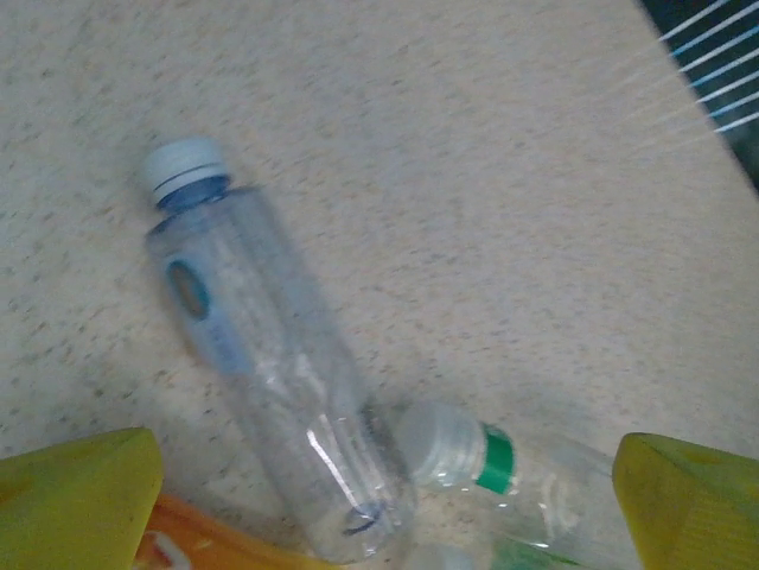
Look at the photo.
Of the two objects the blue-labelled bottle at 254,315 and the green label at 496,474, the farther one from the fingertips is the green label.
The displacement taking the green label at 496,474 to the white cap at 187,160, expressed in the camera's left/right, up/down and forward/back, is 5 inches to the left, 5 inches up and 1 inch back.
